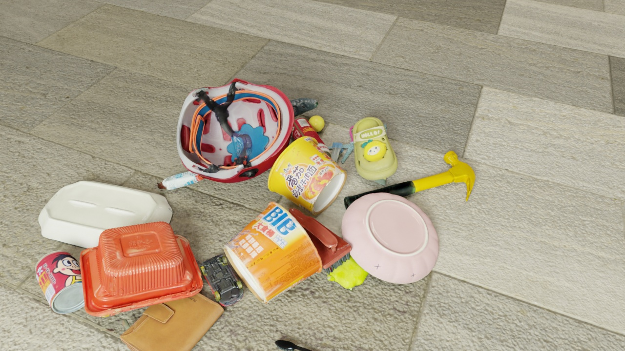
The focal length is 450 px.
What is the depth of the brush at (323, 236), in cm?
81.7
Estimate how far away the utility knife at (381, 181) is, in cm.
103.1
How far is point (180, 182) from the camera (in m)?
0.952
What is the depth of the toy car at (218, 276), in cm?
78.4
